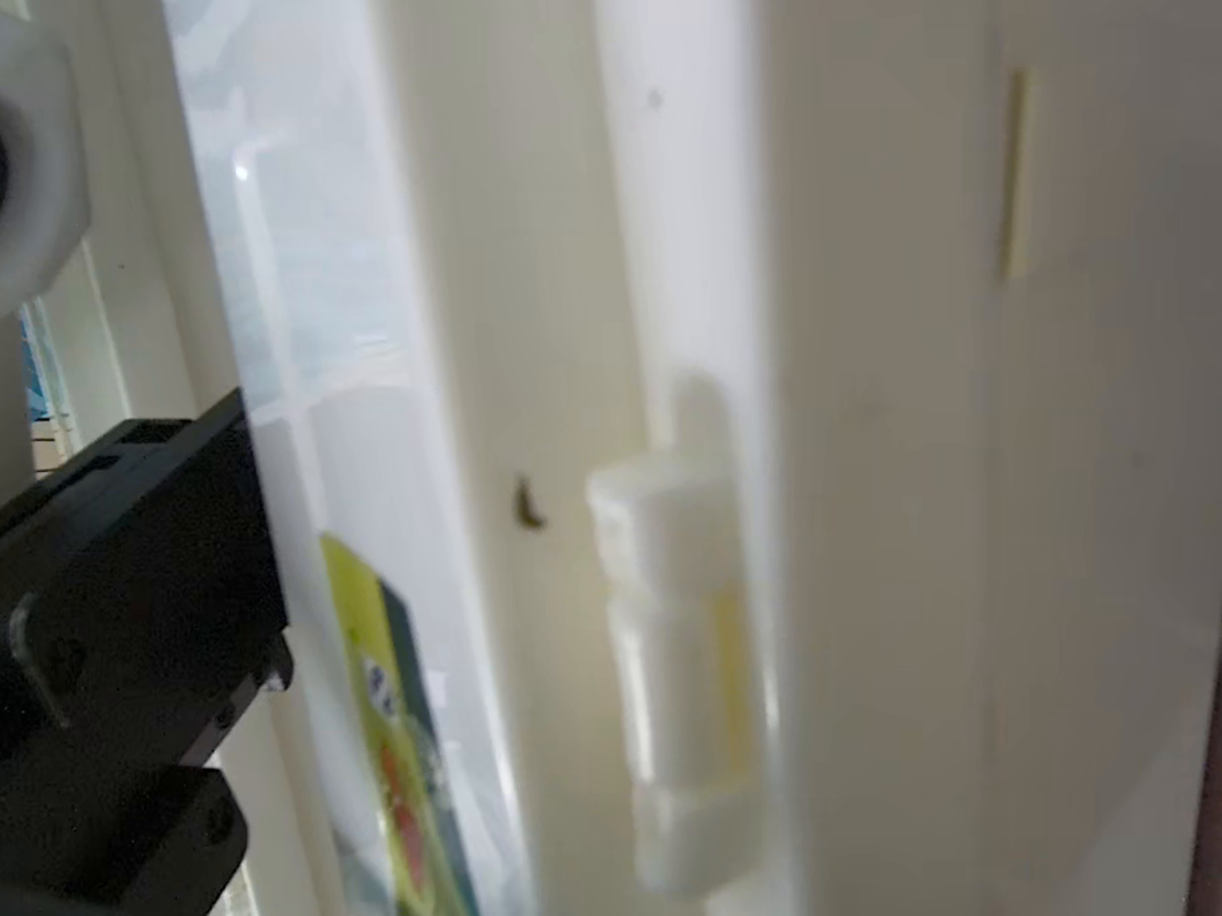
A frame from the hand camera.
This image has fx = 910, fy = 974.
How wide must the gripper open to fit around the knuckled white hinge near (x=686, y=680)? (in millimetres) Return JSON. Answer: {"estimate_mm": 10}
